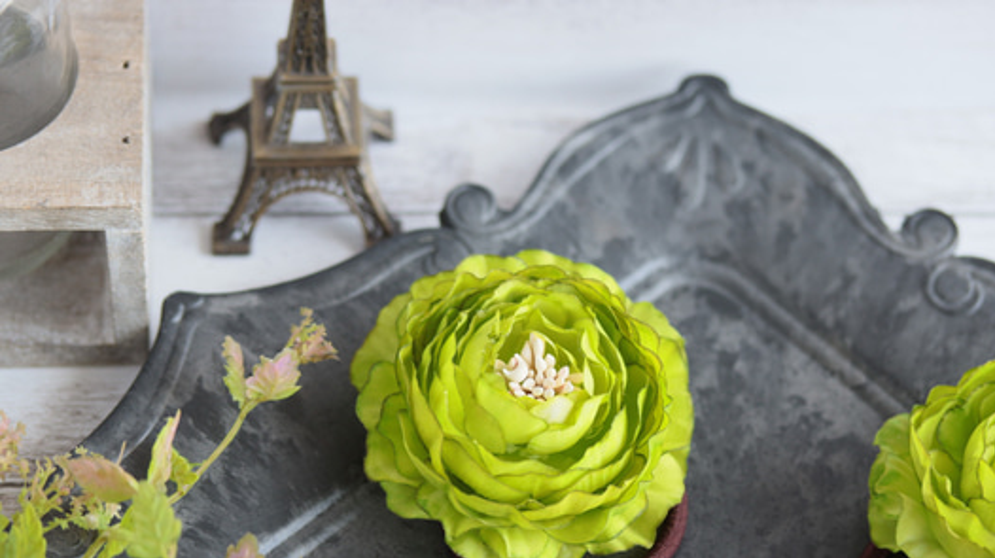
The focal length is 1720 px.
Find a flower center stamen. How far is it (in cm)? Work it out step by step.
Location: (536, 371)
Edge pixels: (496, 360), (579, 383)
Size in the image = sqrt((579 - 496)**2 + (383 - 360)**2) = 86 px
Actual size ~ 1.6 cm
Distance = focal length * actual size / size in the image = 1720 * 1.6 / 86 = 32.0 cm
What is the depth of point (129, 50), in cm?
36.3
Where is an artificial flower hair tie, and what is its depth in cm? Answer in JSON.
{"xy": [532, 424], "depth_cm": 31.1}
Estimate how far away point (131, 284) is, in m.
0.352
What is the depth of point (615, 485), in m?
0.317
